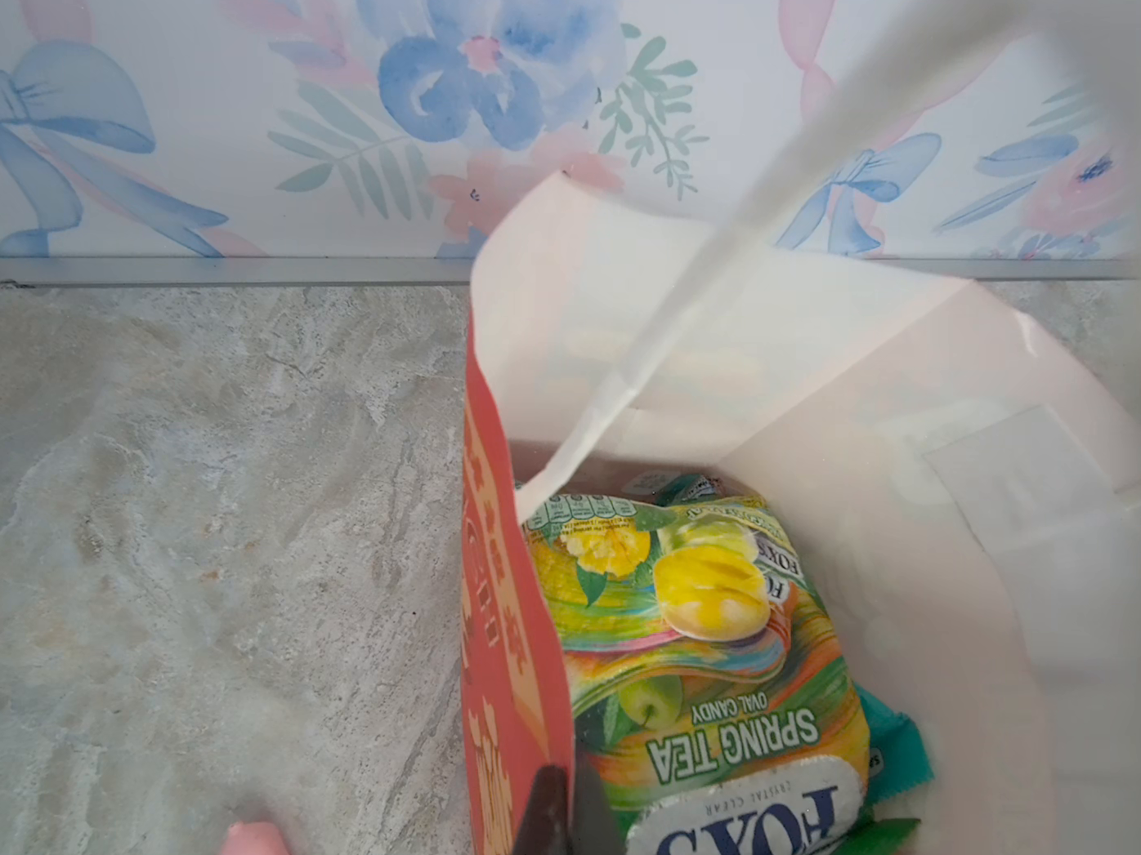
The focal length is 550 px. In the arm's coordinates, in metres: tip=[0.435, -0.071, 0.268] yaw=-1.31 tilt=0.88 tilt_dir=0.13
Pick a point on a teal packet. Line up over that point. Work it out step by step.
Teal packet: pixel (900, 742)
Going straight down, the gripper lands at: (502, 753)
Gap right in the picture ≈ 0.142 m
Gap up in the picture ≈ 0.006 m
Picture right, in the arm's axes = (cos(yaw), sin(yaw)) = (cos(-1.31), sin(-1.31)) = (0.258, -0.966)
Picture up, in the arm's axes = (-sin(yaw), cos(yaw)) = (0.966, 0.258)
Move = gap right × picture right + gap up × picture up = 0.142 × (0.258, -0.966) + 0.006 × (0.966, 0.258) = (0.042, -0.136) m
New position = tip + move = (0.435, -0.071) + (0.042, -0.136) = (0.477, -0.207) m
Distance to move = √(0.042² + (-0.136)²) = 0.142 m
Lined up before moving (within 0.02 m)? 0.142 ≥ 0.02, so no
